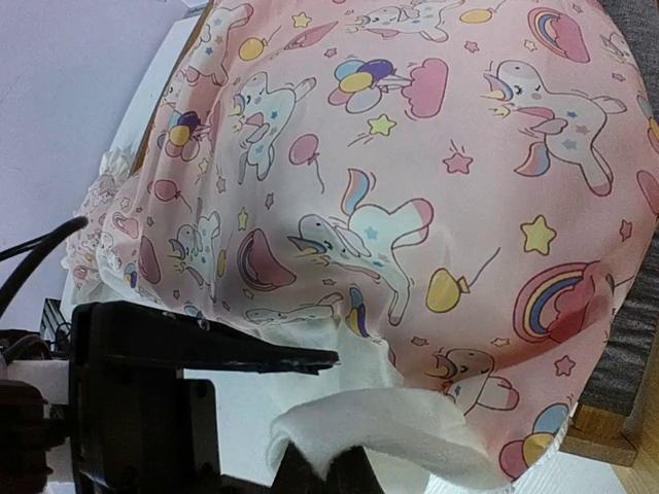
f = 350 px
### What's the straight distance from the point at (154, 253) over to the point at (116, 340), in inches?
4.7 in

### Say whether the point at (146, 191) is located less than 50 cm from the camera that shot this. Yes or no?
Yes

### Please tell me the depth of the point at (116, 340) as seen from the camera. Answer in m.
That's 0.107 m.

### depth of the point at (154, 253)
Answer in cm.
The camera is 21.6 cm from the point at (154, 253).

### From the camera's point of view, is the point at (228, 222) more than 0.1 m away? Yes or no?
Yes

